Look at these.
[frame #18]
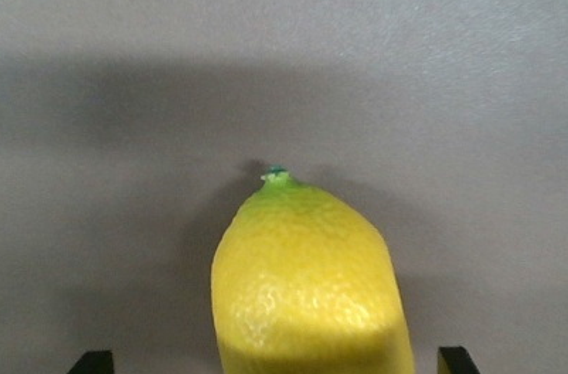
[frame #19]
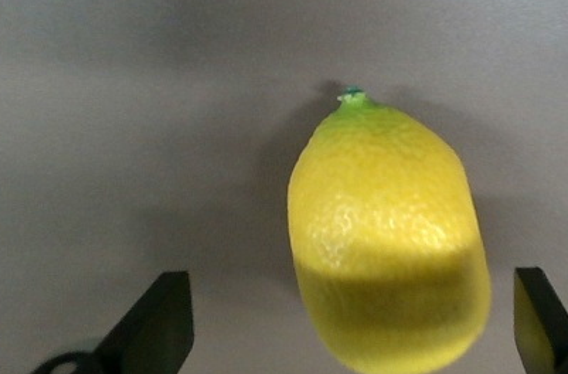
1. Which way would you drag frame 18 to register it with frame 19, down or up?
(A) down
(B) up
(B)
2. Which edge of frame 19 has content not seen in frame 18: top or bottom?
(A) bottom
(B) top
(A)
